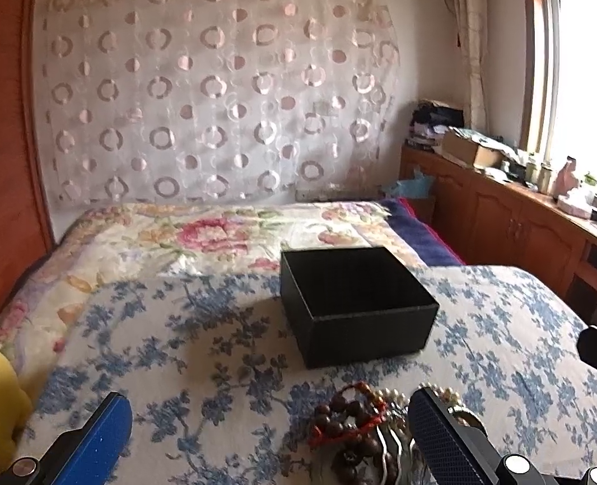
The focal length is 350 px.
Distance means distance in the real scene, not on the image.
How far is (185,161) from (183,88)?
1.525ft

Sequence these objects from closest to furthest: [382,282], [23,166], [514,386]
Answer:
1. [514,386]
2. [382,282]
3. [23,166]

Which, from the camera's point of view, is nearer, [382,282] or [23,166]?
[382,282]

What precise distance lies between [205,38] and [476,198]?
1.76 meters

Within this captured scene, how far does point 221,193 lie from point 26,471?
2202 millimetres

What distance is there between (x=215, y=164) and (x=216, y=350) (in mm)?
1930

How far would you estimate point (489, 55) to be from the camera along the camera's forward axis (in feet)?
5.92

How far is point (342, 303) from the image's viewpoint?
37.9 centimetres

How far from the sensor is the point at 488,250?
159.0 centimetres

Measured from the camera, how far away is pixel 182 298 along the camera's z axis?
0.38m

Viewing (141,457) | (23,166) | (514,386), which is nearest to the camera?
(141,457)

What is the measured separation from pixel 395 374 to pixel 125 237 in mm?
1137

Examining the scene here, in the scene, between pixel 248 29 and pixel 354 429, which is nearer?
pixel 354 429

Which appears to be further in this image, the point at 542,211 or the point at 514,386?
the point at 542,211

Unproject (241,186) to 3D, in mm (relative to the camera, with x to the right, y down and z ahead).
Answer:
(-360, -364, 2190)

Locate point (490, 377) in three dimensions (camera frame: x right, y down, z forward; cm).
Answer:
(19.6, 12.6, 28.8)

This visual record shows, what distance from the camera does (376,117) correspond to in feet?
7.13

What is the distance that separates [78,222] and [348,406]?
4.551ft

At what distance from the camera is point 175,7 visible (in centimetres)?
161.9

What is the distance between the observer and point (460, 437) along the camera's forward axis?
0.07 m

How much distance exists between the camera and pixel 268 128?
2084 millimetres

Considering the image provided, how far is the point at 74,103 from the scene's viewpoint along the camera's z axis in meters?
1.68

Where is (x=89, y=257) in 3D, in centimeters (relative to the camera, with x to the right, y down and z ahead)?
(-65.0, 2.8, 93.6)
